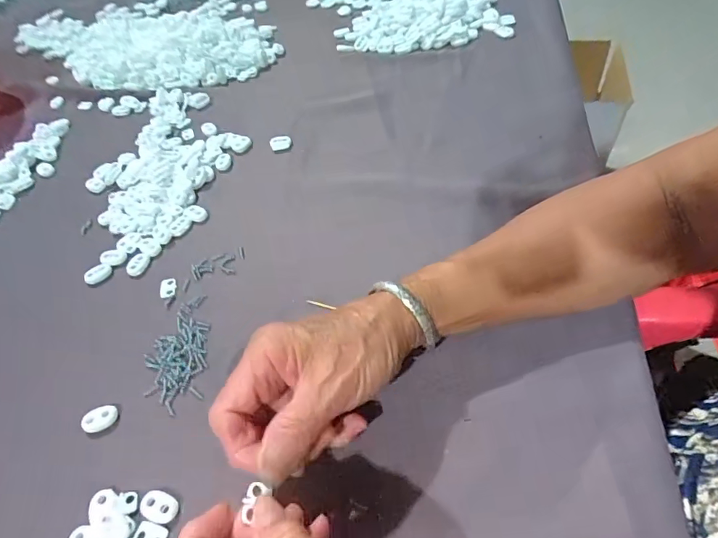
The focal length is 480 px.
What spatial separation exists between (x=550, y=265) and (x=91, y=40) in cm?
71.8

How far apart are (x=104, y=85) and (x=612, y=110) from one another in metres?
0.85

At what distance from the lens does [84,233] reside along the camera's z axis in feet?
1.46

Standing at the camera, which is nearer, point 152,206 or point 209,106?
point 152,206

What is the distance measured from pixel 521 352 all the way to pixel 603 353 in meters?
0.05

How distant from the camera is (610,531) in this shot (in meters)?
0.25

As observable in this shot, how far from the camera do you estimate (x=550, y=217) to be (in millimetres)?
319

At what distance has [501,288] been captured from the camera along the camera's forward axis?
29.9cm

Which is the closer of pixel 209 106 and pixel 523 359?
pixel 523 359

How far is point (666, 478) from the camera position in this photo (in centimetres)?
26.7

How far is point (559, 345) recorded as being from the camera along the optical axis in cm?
32.4

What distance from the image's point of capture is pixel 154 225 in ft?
1.42

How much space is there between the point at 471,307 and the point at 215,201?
0.28 m

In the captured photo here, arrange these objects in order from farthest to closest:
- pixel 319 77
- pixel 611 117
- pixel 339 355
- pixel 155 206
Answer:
pixel 611 117 → pixel 319 77 → pixel 155 206 → pixel 339 355

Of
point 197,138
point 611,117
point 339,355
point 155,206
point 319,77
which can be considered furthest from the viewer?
point 611,117

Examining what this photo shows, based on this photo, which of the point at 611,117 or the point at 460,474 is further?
the point at 611,117

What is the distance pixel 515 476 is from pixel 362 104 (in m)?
0.41

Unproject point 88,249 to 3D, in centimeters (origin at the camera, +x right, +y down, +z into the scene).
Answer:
(-25.0, -1.8, 44.4)

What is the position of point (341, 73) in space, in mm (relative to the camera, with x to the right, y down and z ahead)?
(-20, -233, 575)

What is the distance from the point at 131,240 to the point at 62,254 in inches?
2.96

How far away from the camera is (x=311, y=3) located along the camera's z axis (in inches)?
28.43

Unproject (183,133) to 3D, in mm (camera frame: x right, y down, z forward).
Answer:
(-193, -149, 530)

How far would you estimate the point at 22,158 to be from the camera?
516 mm
